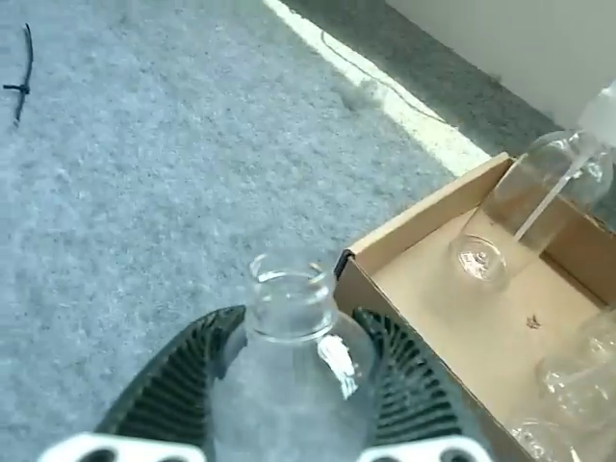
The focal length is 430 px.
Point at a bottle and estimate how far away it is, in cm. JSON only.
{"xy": [294, 389], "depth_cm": 10.1}
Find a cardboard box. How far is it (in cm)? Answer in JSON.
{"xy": [491, 344], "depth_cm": 23.3}
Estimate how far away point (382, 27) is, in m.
0.442
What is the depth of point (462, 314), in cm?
24.0
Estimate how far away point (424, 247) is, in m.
0.265
